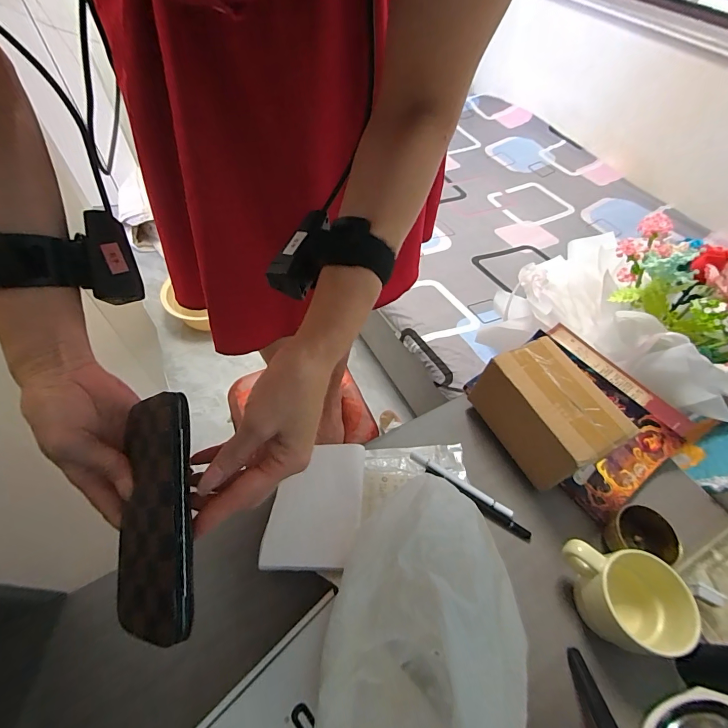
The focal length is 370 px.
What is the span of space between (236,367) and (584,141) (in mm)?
1933

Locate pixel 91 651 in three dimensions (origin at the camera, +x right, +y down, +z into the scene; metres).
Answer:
(-0.283, 0.299, 0.386)

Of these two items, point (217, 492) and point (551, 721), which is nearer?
point (217, 492)

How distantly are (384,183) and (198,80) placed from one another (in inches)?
8.40

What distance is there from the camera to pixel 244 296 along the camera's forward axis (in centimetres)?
51.9

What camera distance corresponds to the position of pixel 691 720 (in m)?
0.266

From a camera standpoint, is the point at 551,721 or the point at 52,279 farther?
the point at 551,721

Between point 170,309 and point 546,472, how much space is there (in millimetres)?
1446

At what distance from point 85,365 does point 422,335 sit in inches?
37.15

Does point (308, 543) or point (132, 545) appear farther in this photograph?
point (308, 543)

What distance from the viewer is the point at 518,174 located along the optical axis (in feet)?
5.619

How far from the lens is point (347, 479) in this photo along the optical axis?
443mm

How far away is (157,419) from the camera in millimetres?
253

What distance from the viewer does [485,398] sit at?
489mm

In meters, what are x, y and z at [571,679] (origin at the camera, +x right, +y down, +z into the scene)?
(0.207, 0.314, 0.371)

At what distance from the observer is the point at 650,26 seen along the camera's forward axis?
1643mm

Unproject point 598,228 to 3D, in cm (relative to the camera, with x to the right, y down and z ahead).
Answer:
(91.6, -53.2, 145.3)

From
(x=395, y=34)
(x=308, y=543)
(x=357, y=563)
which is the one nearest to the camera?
(x=395, y=34)

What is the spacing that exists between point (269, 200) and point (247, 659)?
1.585ft

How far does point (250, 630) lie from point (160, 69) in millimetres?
544

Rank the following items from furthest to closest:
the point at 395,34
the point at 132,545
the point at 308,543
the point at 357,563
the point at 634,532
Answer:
the point at 634,532 > the point at 308,543 > the point at 357,563 > the point at 132,545 > the point at 395,34

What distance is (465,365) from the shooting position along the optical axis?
1041 mm

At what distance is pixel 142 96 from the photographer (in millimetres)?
351
